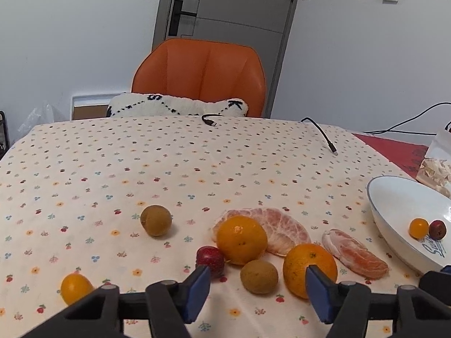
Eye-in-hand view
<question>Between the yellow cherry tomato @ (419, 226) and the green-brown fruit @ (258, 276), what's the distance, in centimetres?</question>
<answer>21.7</answer>
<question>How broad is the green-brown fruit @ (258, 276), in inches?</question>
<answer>1.1</answer>
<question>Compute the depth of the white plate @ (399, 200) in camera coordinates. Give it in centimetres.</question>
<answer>34.4</answer>
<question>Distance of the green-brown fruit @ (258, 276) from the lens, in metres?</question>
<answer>0.190</answer>
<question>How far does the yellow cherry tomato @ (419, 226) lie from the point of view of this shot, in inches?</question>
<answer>11.3</answer>
